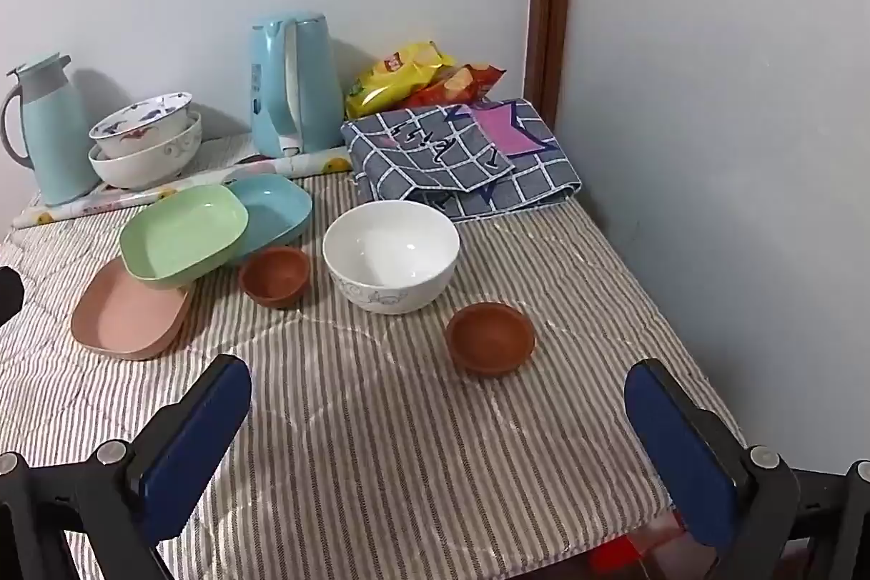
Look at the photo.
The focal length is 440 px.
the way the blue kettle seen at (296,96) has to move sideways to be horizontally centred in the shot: right.
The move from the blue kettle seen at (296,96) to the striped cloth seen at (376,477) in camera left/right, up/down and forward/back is 14.5 centimetres to the right, 35.6 centimetres down and 27.0 centimetres back.
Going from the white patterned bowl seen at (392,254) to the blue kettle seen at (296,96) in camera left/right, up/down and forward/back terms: 14.4 centimetres to the left, 20.3 centimetres up and 11.8 centimetres forward.
